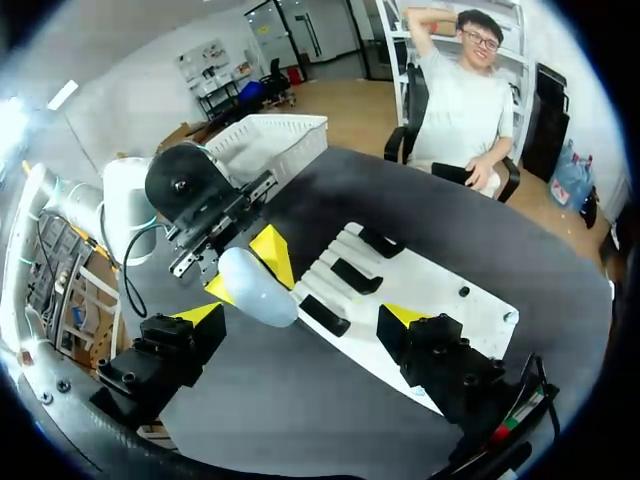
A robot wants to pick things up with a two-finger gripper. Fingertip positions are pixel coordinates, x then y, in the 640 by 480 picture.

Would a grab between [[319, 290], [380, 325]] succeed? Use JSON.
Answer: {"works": false, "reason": "misses"}

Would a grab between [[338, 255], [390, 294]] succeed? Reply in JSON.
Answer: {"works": true}

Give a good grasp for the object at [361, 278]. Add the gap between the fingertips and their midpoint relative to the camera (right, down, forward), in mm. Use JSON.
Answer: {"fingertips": [[346, 294], [366, 268]], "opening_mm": 42, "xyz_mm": [60, 61, 256]}

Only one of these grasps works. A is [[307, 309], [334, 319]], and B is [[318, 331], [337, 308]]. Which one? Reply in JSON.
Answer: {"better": "B", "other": "too_narrow"}

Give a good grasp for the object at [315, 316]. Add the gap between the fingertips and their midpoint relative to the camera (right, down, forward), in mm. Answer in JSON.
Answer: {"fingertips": [[315, 332], [338, 305]], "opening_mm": 42, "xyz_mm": [23, 103, 239]}

